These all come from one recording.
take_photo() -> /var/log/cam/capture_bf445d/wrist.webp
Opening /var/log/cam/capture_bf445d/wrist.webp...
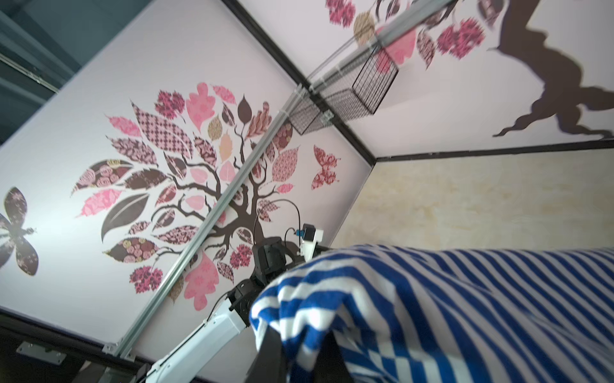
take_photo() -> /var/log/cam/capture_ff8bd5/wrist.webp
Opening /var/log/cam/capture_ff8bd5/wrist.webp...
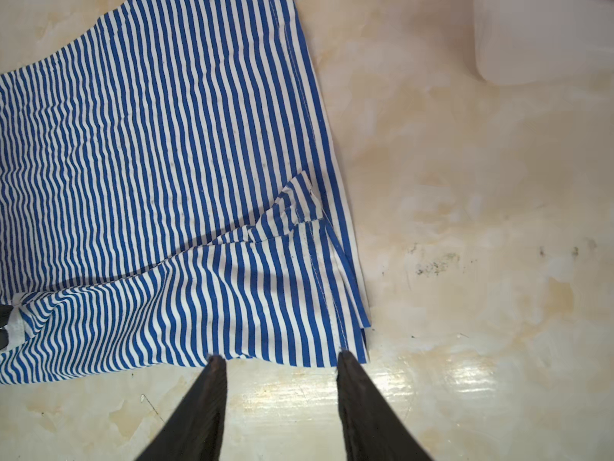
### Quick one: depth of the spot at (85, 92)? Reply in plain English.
Its depth is about 234 mm.

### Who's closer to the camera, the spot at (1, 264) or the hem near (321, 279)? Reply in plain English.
The hem near (321, 279) is closer.

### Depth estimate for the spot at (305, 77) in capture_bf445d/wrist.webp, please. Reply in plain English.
The depth is 817 mm.

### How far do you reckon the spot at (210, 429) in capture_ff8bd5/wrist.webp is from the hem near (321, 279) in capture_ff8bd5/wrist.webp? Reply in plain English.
Roughly 122 mm in a straight line.

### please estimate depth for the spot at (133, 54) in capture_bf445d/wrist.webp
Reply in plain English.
611 mm, roughly.

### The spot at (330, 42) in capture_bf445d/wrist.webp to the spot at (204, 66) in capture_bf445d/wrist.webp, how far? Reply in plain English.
~400 mm

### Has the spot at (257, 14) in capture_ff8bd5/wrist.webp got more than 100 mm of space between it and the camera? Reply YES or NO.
YES

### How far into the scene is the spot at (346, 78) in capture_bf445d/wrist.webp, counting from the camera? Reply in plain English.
It's about 679 mm away.

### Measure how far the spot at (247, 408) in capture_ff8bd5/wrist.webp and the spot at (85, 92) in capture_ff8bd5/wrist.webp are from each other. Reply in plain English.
Estimated: 317 mm.

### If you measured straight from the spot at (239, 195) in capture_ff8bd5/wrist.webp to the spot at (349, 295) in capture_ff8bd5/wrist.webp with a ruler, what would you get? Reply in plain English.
110 mm or so.

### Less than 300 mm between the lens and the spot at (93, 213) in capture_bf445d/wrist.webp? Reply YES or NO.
NO

